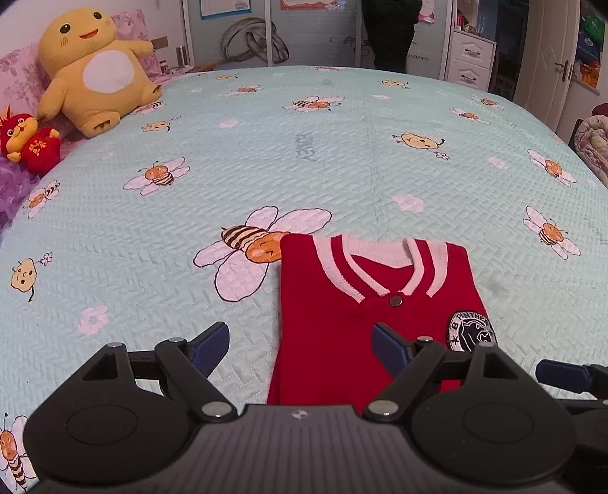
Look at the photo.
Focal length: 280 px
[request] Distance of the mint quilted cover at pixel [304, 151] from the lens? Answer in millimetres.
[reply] about 541 mm
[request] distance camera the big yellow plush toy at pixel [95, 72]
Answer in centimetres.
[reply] about 65.6 cm
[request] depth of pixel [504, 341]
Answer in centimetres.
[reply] about 26.1 cm
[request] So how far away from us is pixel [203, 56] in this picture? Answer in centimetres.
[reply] about 181.2 cm
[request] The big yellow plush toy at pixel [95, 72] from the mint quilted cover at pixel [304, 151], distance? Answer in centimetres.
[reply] about 89.6 cm
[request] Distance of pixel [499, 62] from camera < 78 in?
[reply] no
